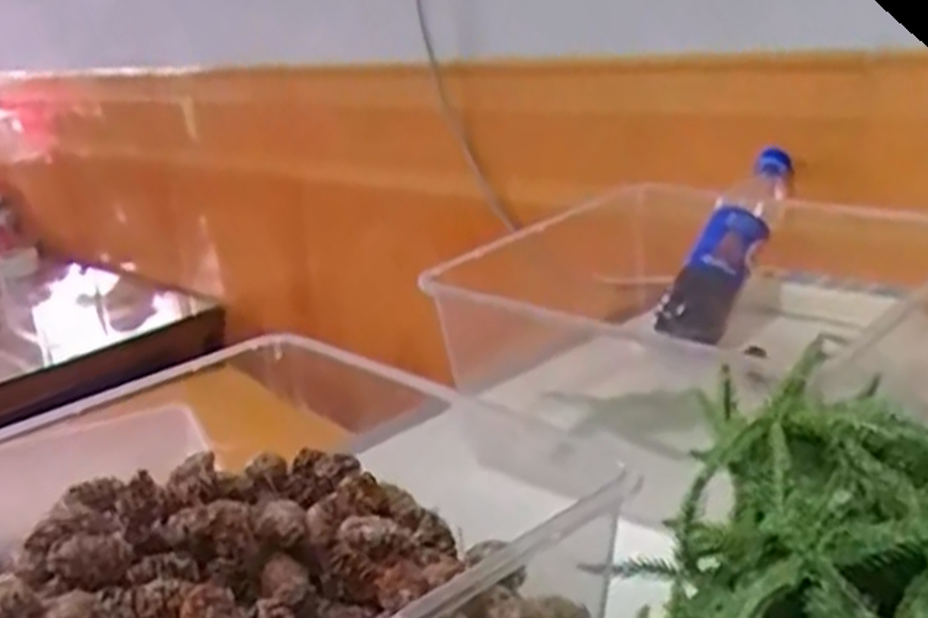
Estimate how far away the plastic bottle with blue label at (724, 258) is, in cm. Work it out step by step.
Edge pixels: (779, 146), (682, 338)
Actual span: about 20.5 cm
Apparent span = sqrt((779 - 682)^2 + (338 - 146)^2) = 215 px
Focal length: about 970 px
Depth = focal length * actual span / apparent span = 970 * 20.5 / 215 = 92.5 cm
